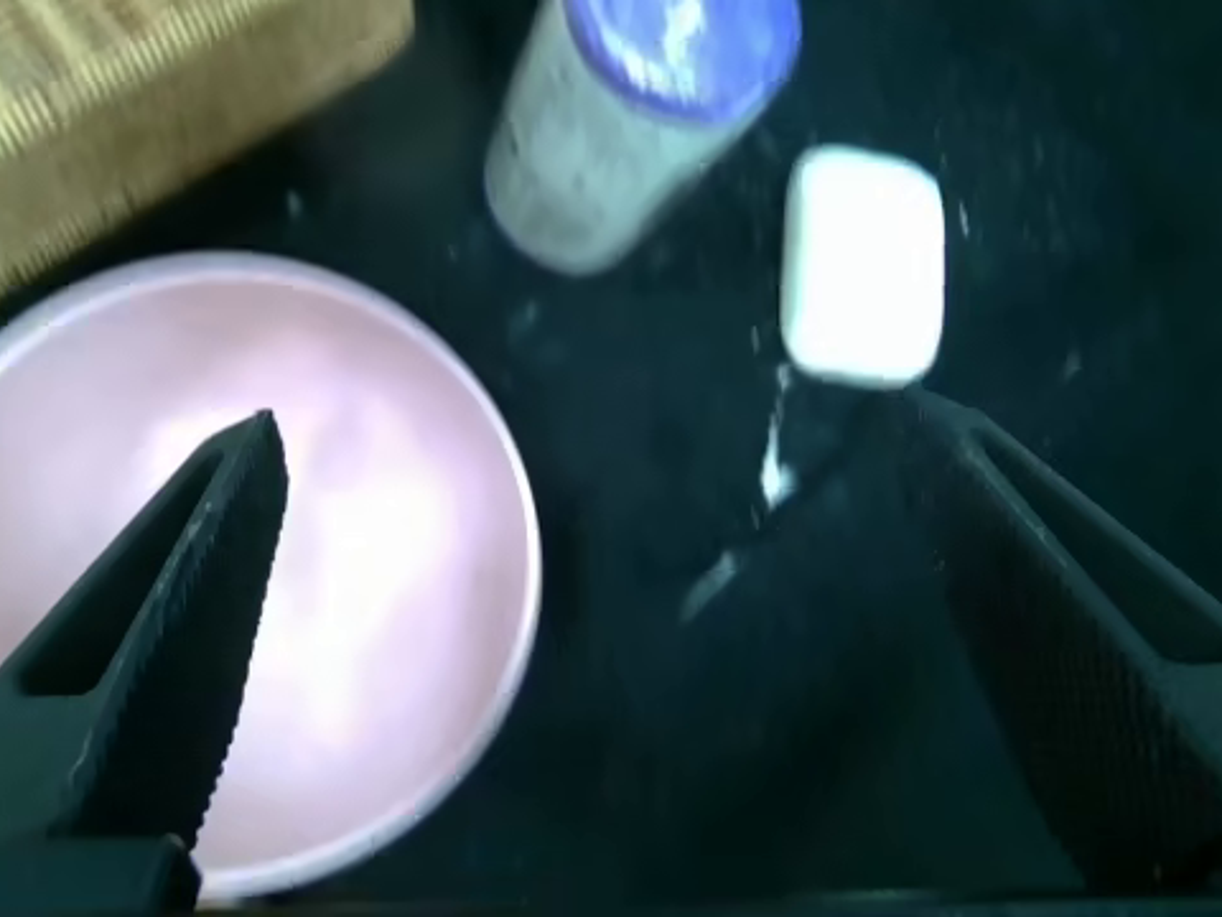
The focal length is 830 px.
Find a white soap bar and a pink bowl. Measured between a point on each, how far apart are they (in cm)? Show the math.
White soap bar: pixel (861, 284), depth ~ 31.1 cm
Pink bowl: pixel (194, 340), depth ~ 22.7 cm
Gap across the image ~ 22.2 cm
Depth gap = 31.1 - 22.7 = 8.4 cm
Total distance = sqrt(gap across the image**2 + depth gap**2) = sqrt(22.2**2 + 8.4**2) = 23.7 cm
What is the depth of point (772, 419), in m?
0.32
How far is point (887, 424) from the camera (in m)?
0.33
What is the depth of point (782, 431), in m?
0.32
